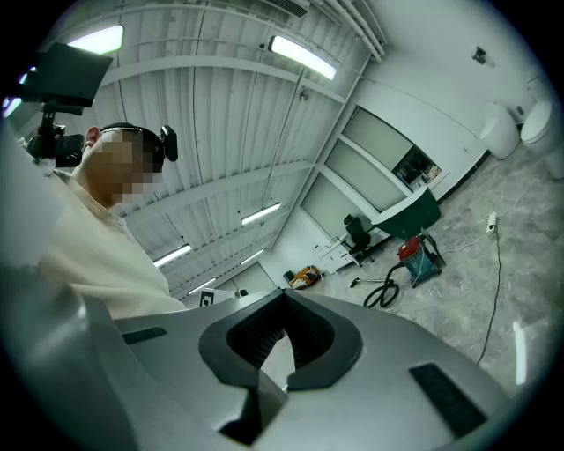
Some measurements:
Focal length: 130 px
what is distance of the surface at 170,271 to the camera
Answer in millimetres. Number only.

2689

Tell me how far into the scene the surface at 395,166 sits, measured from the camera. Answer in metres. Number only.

2.175

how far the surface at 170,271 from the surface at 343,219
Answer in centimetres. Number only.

491.8

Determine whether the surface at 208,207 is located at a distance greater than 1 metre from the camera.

Yes

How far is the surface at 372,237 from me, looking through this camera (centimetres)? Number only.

305.3

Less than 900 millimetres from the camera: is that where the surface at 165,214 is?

No

